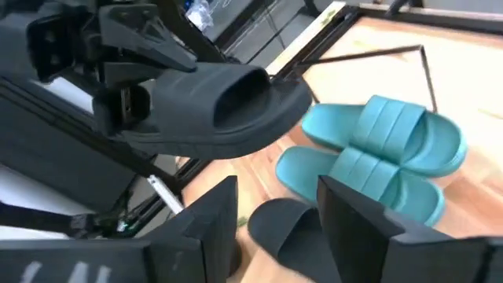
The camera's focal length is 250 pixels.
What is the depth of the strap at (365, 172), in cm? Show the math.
True size ≈ 7.0 cm
Opposite edges: (338, 158), (388, 184)
Size in the image = √((388 − 338)² + (184 − 158)²) = 56 px
Depth = focal length × true size ÷ size in the image = 250 × 7.0 ÷ 56 = 31.2 cm
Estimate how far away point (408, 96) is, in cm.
48.1
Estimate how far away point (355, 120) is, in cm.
40.7
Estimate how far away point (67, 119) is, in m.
0.583
